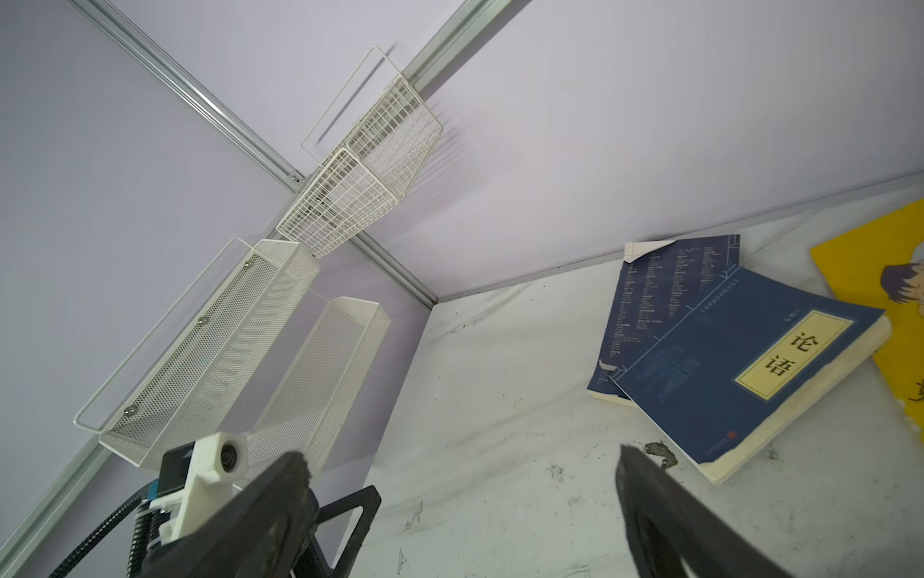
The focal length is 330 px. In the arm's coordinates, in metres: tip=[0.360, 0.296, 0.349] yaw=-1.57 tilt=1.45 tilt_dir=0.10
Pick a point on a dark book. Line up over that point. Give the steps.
Dark book: pixel (758, 348)
Going straight down, the gripper lands: below the picture
Gap right in the picture ≈ 0.127 m
Gap up in the picture ≈ 0.166 m
Picture right, in the arm's axes = (cos(yaw), sin(yaw)) = (cos(-1.57), sin(-1.57)) = (0.001, -1.000)
Picture up, in the arm's axes = (-sin(yaw), cos(yaw)) = (1.000, 0.001)
Move = gap right · picture right + gap up · picture up = 0.127 · (0.001, -1.000) + 0.166 · (1.000, 0.001) = (0.166, -0.127) m
Target = tip + move = (0.360, 0.296) + (0.166, -0.127) = (0.526, 0.169) m
Length of the move = √(0.166² + (-0.127)²) = 0.209 m
Already lined up (within 0.02 m)? 0.209 ≥ 0.02, so no
